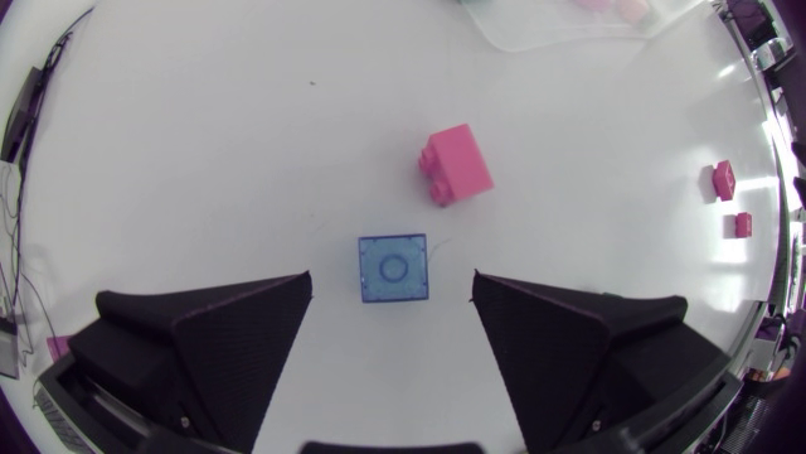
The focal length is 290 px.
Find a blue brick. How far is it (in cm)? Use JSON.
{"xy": [393, 267], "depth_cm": 12.6}
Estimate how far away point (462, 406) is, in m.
0.14
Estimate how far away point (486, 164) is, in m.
0.15
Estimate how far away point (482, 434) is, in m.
0.13
